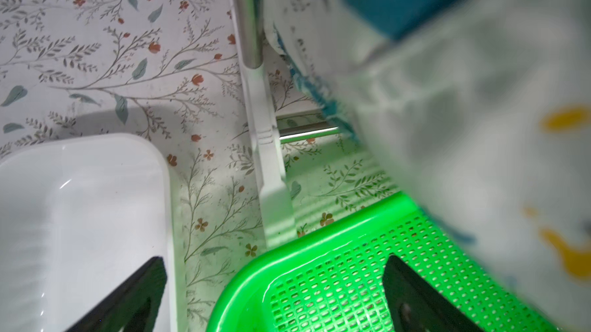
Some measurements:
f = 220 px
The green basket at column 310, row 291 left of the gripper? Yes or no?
no
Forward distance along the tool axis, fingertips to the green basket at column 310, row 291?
3.2 inches ahead.
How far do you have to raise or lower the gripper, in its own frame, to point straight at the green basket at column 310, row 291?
Move the gripper 6.0 inches down.
